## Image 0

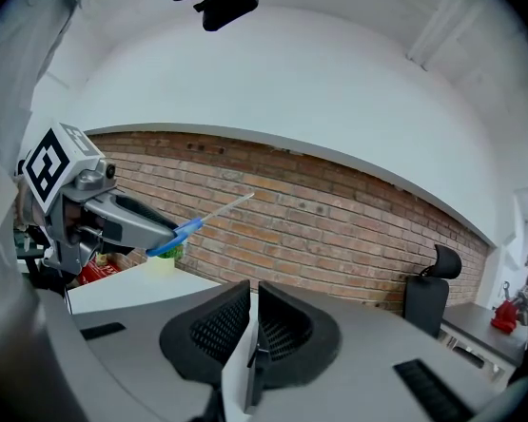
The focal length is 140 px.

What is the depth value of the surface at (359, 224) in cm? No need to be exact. Around 66 cm.
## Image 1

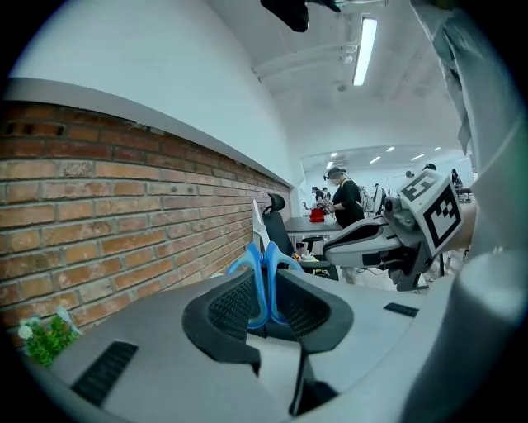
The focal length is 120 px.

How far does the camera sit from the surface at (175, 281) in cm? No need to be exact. Around 42 cm.
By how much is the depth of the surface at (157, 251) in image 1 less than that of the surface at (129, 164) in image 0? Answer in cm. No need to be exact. 34 cm.
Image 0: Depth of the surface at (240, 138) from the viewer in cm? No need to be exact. Around 64 cm.
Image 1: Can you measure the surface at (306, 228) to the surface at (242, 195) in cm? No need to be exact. Around 96 cm.
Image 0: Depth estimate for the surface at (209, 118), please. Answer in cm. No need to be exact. Around 56 cm.
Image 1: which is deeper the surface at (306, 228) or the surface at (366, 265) The surface at (306, 228).
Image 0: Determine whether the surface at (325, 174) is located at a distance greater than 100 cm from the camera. Nope.
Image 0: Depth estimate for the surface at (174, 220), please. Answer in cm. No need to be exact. Around 68 cm.
